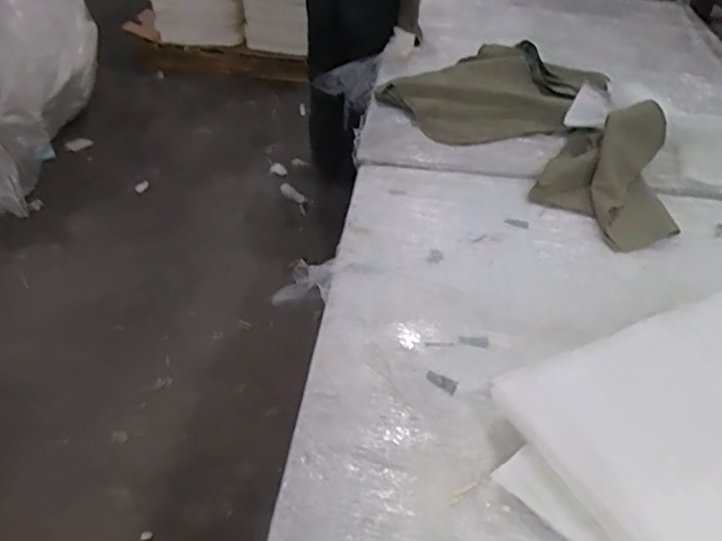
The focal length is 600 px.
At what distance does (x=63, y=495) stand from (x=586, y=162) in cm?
148.3

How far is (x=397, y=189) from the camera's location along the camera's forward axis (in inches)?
50.38

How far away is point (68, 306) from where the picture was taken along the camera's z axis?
195.2 centimetres

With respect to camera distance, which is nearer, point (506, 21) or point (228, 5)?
point (506, 21)

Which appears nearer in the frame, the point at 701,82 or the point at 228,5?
the point at 701,82

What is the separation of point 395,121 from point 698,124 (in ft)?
2.260

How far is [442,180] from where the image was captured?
1304mm

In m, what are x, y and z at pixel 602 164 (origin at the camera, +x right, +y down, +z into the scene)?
(0.522, -0.228, 1.290)

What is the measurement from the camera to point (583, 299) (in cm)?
103.6

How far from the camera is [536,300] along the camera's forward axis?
104.1cm

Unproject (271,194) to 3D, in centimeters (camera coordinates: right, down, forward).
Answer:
(-34.4, -29.2, 228.3)

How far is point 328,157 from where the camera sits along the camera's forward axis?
212.3 centimetres

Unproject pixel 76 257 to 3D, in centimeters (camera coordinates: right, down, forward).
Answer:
(-100.5, -4.6, 211.2)

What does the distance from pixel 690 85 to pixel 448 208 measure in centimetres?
93.0

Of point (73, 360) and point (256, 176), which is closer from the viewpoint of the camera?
point (73, 360)

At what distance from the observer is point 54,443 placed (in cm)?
160.4

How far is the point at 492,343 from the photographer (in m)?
0.989

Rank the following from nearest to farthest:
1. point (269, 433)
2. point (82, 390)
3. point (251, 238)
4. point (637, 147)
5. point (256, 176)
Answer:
point (637, 147) < point (269, 433) < point (82, 390) < point (251, 238) < point (256, 176)

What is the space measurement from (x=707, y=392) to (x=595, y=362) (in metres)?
0.156

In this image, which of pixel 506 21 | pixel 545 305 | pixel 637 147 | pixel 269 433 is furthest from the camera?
pixel 506 21

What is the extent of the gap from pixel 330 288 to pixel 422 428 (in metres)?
0.321

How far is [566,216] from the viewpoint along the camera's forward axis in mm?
1222

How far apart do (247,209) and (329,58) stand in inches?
25.35
